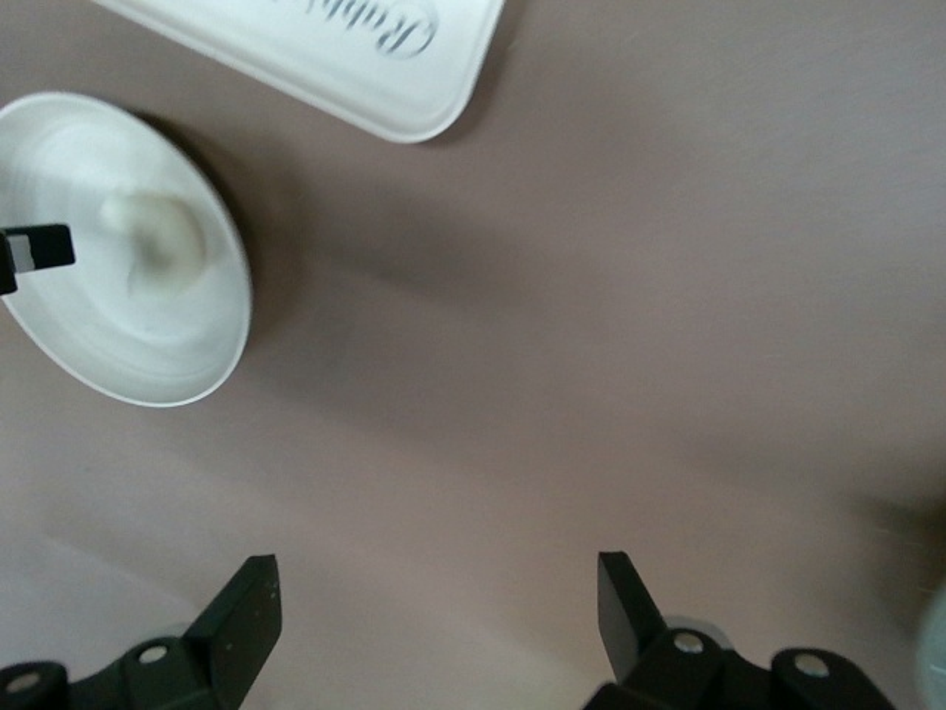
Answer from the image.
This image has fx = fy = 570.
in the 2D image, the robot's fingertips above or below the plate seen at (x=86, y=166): below
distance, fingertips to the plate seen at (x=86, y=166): 0.352 metres
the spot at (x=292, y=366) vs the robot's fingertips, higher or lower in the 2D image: higher
